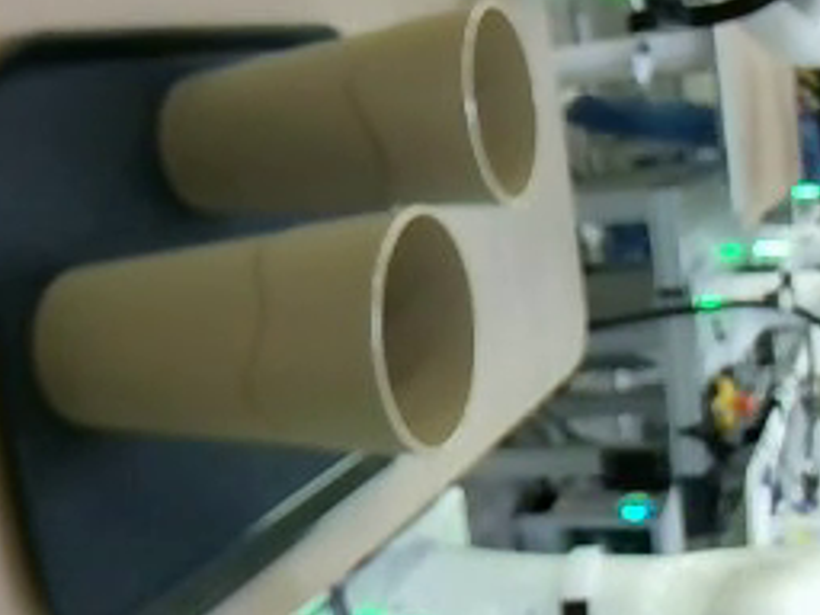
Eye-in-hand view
The length of the tan cup at (x=325, y=334) is about 17 cm.
For the tan cup at (x=325, y=334), the width is 7 cm.
Of the black tray at (x=148, y=533) and the tan cup at (x=325, y=334), nearest the camera position is the tan cup.
